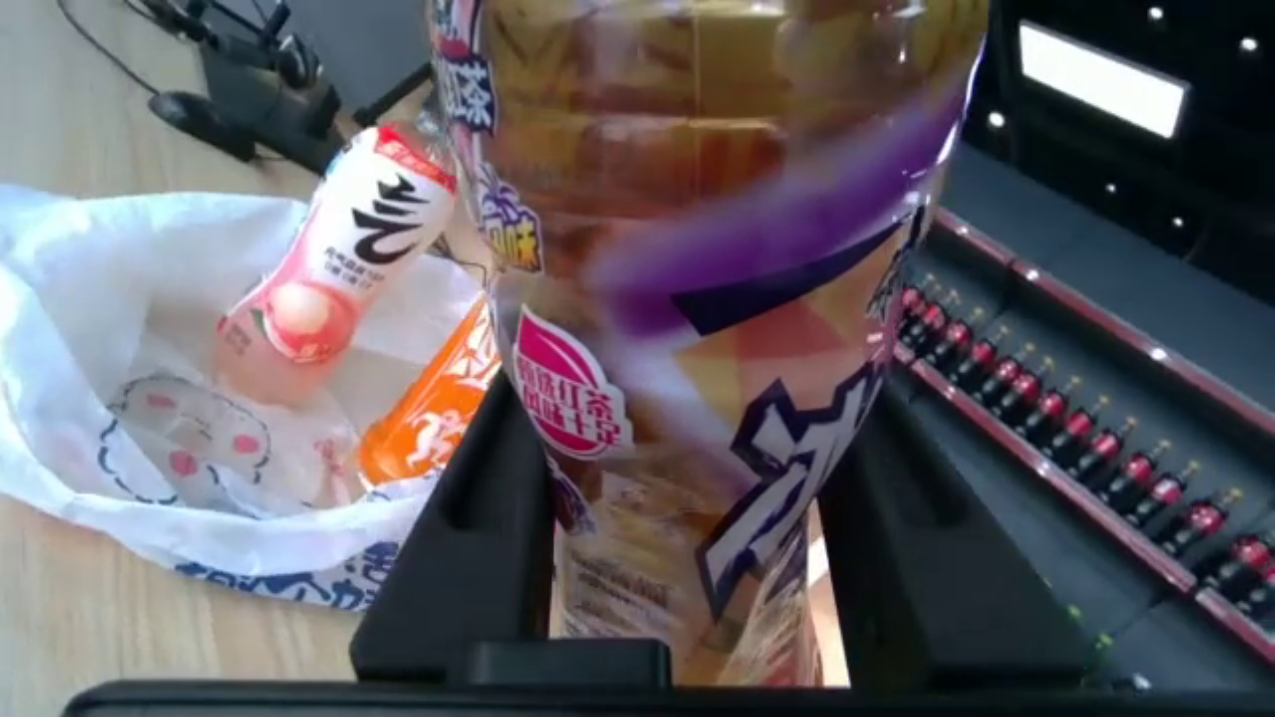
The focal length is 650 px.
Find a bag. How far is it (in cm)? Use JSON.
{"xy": [210, 477], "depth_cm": 30.8}
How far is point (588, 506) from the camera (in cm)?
8.7
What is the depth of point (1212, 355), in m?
1.605
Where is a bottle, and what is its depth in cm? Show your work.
Pixel: (383, 202)
Opposite edges: (244, 394), (434, 131)
Apparent span = sqrt((434 - 244)^2 + (394 - 131)^2) = 324 px
True span: about 18.9 cm
Depth = focal length * true span / apparent span = 650 * 18.9 / 324 = 37.9 cm
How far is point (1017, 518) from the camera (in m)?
1.919
